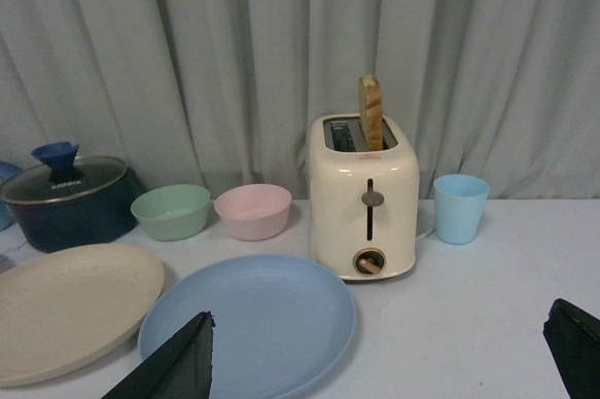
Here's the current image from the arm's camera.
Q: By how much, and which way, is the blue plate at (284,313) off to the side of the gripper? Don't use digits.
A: Six centimetres to the left
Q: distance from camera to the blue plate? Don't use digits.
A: Forty-seven centimetres
